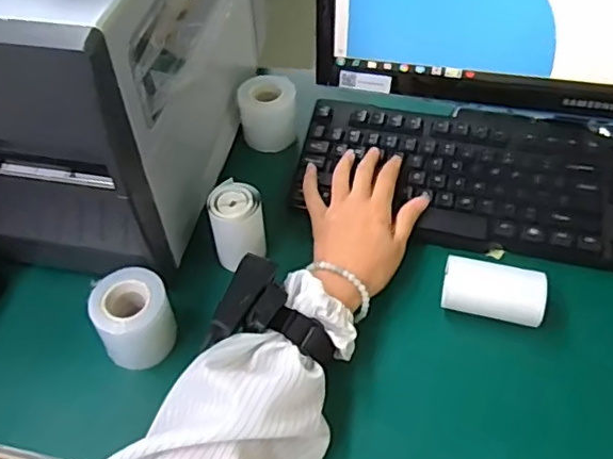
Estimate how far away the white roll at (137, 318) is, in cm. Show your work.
Edge pixels: (131, 266), (131, 370)
Actual span ≈ 8.9 cm
Span in the image = 370 - 266 = 104 px
Focal length ≈ 590 px
Depth = focal length × actual span / span in the image = 590 × 8.9 / 104 = 50.5 cm
